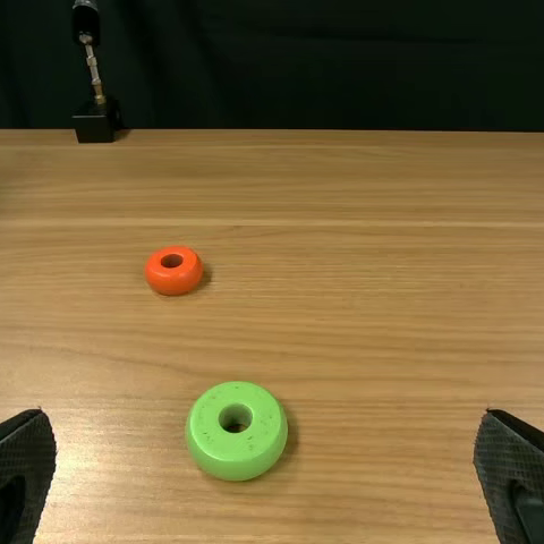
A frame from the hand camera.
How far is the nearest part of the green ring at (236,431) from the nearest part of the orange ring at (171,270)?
Approximately 10.0 centimeters.
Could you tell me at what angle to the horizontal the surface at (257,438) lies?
Approximately 0 degrees.
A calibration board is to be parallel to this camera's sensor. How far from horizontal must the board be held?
Approximately 51 degrees.
